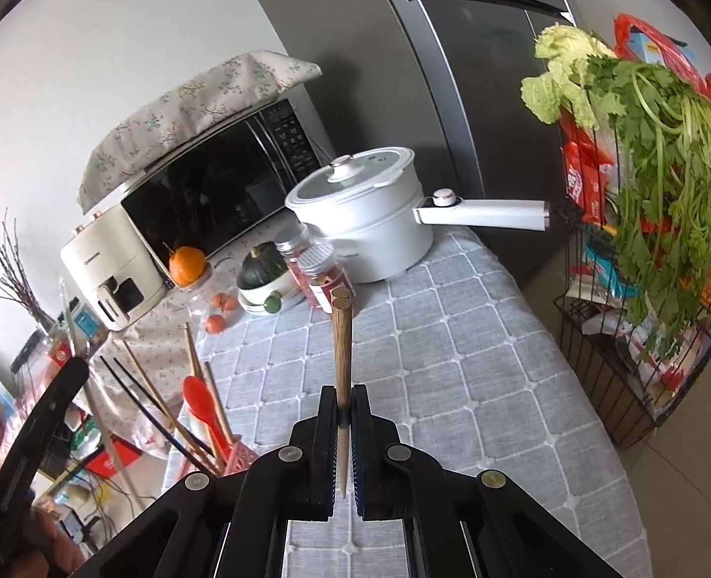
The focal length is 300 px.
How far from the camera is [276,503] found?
55mm

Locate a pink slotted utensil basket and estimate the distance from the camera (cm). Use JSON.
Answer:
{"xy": [240, 458], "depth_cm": 24.5}

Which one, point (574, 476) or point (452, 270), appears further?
point (452, 270)

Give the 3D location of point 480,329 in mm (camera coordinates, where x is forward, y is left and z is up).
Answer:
(366, -162, -49)

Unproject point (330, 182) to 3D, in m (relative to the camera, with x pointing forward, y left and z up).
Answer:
(0.488, 0.041, 0.179)

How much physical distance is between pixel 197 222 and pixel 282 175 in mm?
220

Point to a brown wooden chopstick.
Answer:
(341, 345)

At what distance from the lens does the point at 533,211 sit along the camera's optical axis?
0.348m

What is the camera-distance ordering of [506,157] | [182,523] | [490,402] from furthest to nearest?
[506,157] > [490,402] > [182,523]

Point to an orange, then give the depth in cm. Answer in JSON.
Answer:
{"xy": [186, 266], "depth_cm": 51.1}

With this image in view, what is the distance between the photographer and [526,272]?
0.737 m

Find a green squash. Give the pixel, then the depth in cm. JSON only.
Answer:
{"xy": [259, 276], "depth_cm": 53.7}

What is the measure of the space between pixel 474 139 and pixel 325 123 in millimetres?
584

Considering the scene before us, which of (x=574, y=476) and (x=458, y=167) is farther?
(x=458, y=167)

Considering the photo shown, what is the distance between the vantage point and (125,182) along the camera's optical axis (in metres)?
0.477

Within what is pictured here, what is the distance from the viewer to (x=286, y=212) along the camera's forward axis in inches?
28.15

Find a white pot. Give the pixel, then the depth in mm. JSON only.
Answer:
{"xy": [368, 227], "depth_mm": 443}

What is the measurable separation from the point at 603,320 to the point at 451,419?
28.5 cm

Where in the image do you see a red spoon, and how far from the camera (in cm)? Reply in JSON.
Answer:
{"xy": [200, 404], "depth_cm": 23.0}

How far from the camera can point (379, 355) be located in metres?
0.399

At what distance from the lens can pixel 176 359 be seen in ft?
2.296

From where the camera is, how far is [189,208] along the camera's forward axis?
0.576 metres

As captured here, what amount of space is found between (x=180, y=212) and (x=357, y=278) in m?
0.417
